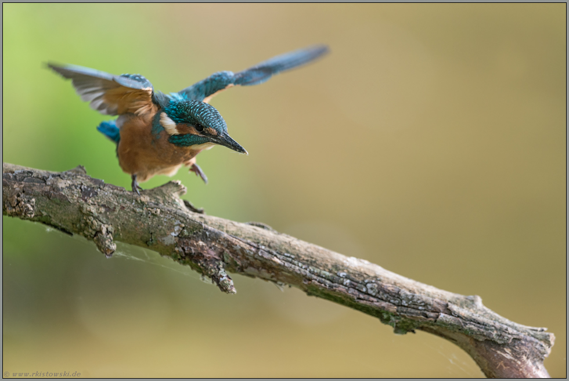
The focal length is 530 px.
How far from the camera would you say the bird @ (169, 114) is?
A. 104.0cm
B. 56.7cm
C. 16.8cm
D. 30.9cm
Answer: D
